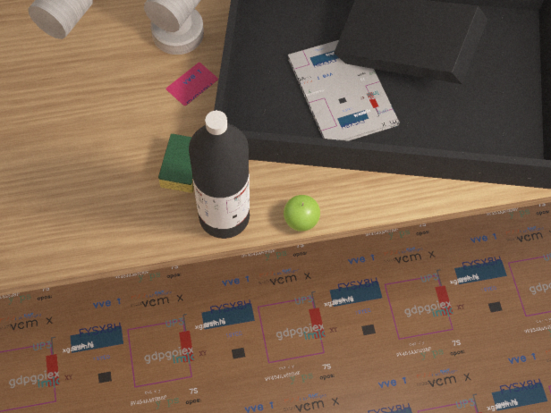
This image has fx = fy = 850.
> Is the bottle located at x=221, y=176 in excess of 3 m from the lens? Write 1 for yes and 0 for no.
0
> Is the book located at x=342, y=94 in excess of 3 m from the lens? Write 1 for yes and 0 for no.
0
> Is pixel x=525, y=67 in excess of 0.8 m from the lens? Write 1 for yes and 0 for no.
1
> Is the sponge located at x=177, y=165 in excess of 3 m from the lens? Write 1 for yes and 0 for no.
0
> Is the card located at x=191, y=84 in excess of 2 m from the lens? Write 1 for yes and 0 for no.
0
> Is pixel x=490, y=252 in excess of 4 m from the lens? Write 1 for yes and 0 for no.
0
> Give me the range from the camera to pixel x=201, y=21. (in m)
That's 1.60 m.
